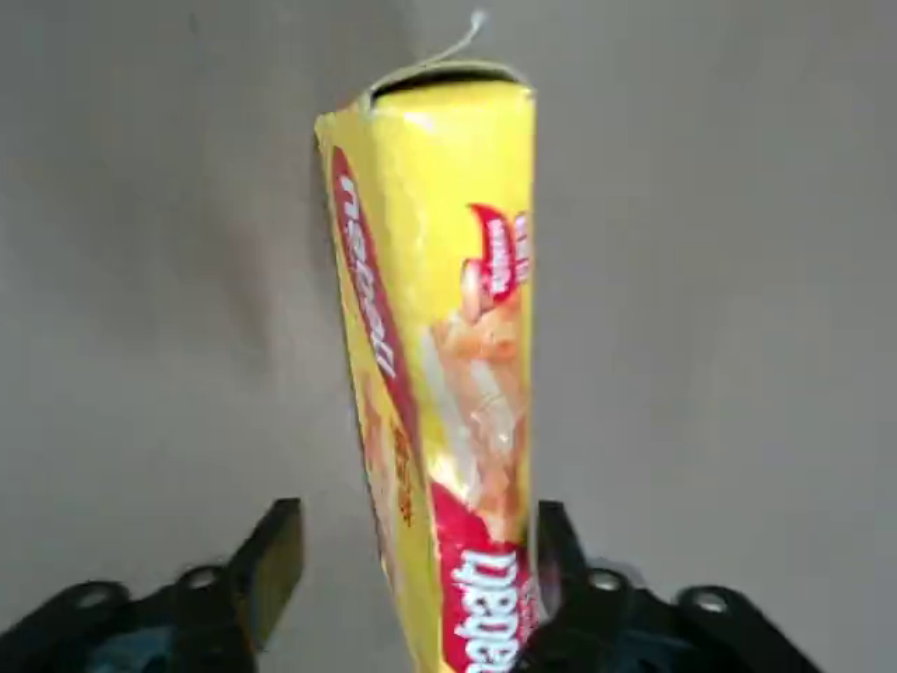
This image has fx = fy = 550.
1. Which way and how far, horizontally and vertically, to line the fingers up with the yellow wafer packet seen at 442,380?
7 mm to the right, 48 mm up
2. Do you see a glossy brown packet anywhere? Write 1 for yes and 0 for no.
0
